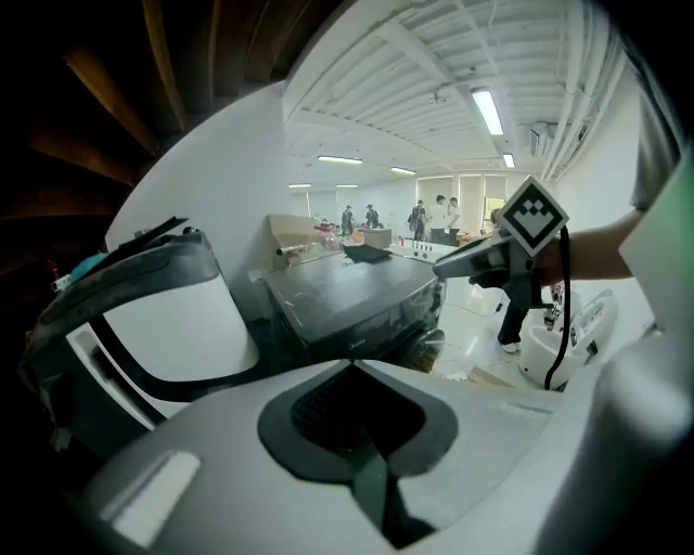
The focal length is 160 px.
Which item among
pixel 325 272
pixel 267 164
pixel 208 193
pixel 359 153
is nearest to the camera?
pixel 325 272

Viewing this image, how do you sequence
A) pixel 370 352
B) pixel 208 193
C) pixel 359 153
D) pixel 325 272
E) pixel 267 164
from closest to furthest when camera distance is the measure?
1. pixel 370 352
2. pixel 325 272
3. pixel 208 193
4. pixel 267 164
5. pixel 359 153

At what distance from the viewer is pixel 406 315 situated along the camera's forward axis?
422 millimetres

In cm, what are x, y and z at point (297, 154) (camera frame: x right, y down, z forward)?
(-112.8, -278.8, 305.3)

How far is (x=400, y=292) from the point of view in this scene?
1.420ft

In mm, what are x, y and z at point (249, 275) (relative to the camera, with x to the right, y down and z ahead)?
(-760, -23, 1156)

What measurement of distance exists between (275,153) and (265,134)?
0.661 feet

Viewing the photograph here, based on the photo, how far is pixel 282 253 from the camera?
2.656 feet

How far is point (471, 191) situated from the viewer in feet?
12.840

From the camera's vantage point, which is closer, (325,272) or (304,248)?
(325,272)

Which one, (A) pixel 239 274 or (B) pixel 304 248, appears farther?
(A) pixel 239 274

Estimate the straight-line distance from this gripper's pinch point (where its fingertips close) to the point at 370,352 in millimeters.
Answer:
296

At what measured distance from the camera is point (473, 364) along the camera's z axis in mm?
1129

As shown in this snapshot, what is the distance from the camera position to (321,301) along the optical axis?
42.0cm

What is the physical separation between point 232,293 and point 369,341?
1472 mm

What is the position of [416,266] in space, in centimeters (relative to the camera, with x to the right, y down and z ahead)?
(26.7, -5.0, 60.6)

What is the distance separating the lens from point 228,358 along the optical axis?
32.9 centimetres

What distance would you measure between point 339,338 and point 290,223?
142.4 centimetres

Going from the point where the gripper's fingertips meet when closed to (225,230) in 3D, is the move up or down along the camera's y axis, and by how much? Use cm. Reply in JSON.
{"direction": "up", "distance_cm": 46.6}

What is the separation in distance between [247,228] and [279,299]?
3.974 ft

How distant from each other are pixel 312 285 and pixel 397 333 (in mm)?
294

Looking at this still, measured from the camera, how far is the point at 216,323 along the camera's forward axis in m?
0.313

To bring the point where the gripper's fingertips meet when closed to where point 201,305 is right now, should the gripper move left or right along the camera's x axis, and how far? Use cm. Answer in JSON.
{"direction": "left", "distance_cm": 32.3}

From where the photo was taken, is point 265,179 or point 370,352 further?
point 265,179

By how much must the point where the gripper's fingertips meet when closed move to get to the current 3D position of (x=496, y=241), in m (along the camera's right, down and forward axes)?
(0.174, -0.100, 0.048)

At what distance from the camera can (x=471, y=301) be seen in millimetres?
1961

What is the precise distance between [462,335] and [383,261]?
146.6 cm
